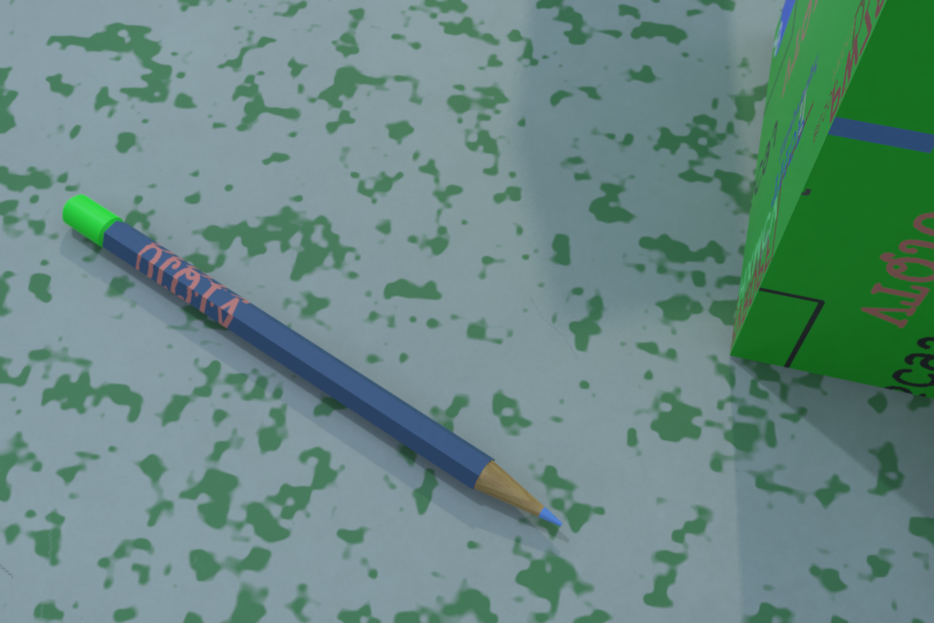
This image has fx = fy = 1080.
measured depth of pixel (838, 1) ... 188 mm.
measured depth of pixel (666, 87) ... 274 mm.
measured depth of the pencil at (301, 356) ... 227 mm.
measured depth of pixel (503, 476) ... 214 mm.
